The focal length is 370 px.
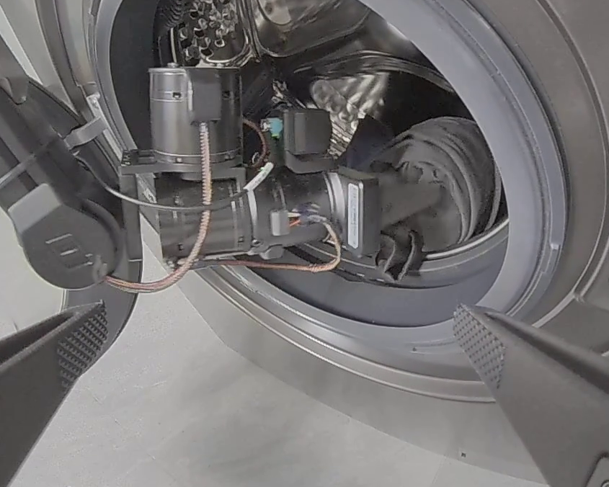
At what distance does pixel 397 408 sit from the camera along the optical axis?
428 millimetres

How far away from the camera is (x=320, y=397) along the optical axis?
58.8 cm

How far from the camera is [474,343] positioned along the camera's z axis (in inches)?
3.97

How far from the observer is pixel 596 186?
11.9 cm

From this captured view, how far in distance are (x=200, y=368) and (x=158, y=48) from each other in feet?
1.98

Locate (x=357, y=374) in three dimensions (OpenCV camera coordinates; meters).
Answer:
(0.054, 0.135, 0.395)

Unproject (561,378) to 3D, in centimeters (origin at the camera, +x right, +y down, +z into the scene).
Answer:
(4.9, 2.9, 6.7)

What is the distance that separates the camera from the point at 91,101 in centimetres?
29.8

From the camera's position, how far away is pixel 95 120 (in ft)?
1.00

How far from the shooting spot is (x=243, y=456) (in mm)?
584

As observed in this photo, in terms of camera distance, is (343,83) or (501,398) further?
(343,83)

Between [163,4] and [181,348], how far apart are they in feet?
2.21

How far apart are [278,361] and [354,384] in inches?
6.15

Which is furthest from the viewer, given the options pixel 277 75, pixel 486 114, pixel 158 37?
pixel 277 75

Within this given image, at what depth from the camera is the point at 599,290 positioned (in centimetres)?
15.3

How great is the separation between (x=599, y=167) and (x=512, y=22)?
6.2 cm
